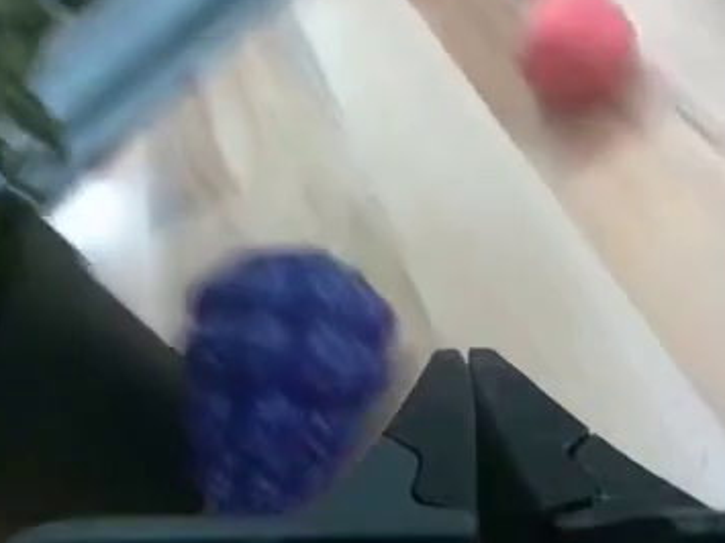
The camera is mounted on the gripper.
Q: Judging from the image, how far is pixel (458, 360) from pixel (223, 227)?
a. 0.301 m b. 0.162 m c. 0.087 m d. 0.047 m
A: b.
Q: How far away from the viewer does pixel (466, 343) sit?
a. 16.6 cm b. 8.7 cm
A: a.
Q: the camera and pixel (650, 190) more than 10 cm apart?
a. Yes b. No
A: a.
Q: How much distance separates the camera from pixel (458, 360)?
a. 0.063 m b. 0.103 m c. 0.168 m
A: b.
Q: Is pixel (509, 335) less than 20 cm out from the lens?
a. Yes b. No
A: a.
